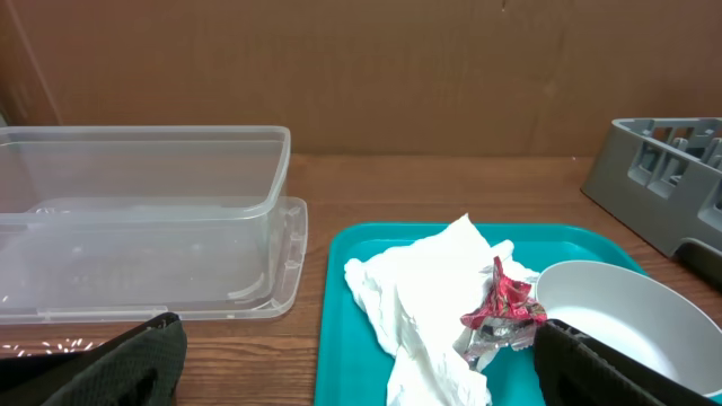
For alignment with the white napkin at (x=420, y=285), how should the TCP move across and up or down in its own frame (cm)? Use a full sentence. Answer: The sideways and vertical offset from the gripper's axis to the white napkin at (x=420, y=285) is 5 cm to the right and 13 cm down.
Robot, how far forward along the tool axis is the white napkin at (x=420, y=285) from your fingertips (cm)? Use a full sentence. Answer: Along the gripper's pointing direction, the white napkin lies ahead of the fingertips by 18 cm.
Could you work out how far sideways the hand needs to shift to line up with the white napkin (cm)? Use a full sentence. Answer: To be in line with the white napkin, the fingertips should slide 5 cm to the right.
